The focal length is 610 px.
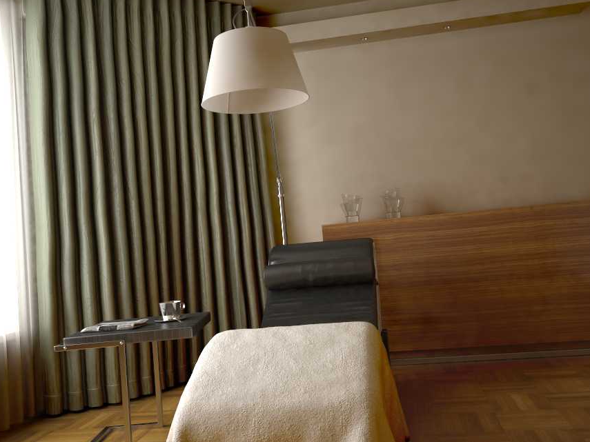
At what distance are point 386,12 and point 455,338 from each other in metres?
2.16

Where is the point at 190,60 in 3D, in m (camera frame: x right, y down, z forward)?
(-0.68, -1.05, 3.90)

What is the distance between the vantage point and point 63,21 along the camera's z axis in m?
3.48

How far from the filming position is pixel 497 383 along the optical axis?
318 centimetres

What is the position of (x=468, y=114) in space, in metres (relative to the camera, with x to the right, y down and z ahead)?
(1.19, -0.73, 4.17)

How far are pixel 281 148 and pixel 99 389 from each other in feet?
6.57

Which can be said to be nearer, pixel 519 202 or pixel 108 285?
pixel 108 285

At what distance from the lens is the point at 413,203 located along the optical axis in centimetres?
422

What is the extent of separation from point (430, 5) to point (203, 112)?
167 centimetres

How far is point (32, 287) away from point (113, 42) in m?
1.50

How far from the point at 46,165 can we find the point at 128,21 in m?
1.05

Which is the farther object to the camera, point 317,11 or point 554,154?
point 317,11

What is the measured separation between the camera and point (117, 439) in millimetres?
2813

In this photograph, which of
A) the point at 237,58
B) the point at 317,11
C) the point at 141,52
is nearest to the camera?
the point at 237,58

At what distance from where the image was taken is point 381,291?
150 inches

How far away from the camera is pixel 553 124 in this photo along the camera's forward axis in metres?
4.08

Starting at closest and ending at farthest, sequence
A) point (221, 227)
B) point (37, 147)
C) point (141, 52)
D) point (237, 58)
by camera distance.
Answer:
point (237, 58) → point (37, 147) → point (141, 52) → point (221, 227)

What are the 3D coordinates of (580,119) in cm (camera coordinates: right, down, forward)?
(191, -68, 405)

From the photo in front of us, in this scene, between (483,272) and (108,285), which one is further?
(483,272)

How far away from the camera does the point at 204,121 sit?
396 cm

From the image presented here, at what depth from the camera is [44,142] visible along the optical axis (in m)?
3.30

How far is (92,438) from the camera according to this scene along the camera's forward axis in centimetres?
287

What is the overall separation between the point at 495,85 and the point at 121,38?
248cm
